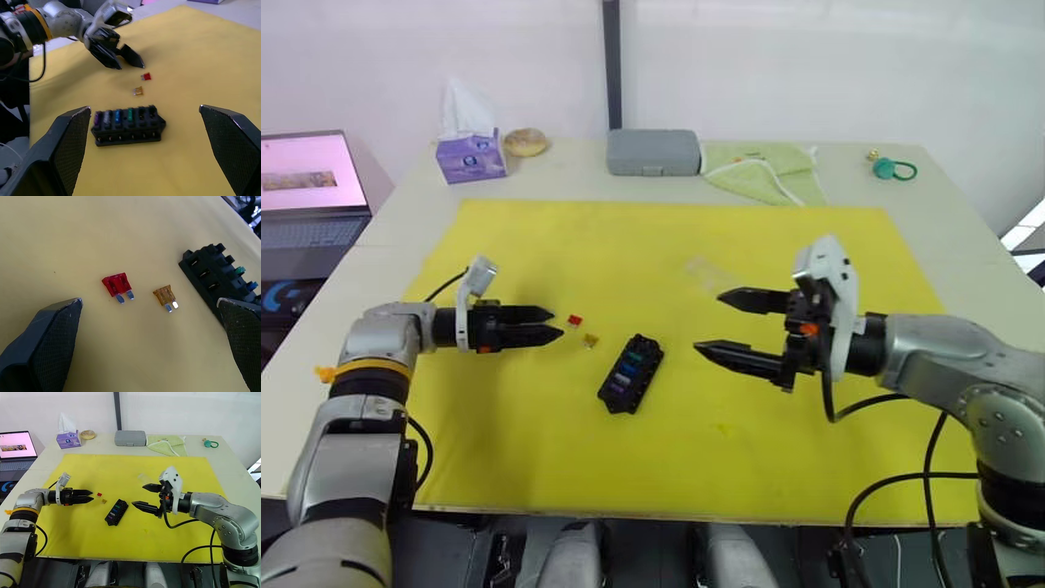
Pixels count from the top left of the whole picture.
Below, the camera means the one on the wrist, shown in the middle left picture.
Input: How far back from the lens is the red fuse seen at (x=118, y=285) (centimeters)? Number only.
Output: 12.5
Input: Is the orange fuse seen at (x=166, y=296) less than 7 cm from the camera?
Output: no
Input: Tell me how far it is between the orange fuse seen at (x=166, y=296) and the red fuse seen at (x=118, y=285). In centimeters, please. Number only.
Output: 4.1
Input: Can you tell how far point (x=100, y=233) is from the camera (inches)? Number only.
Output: 5.8
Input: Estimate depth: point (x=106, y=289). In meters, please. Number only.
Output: 0.122
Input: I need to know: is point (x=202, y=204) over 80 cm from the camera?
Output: no
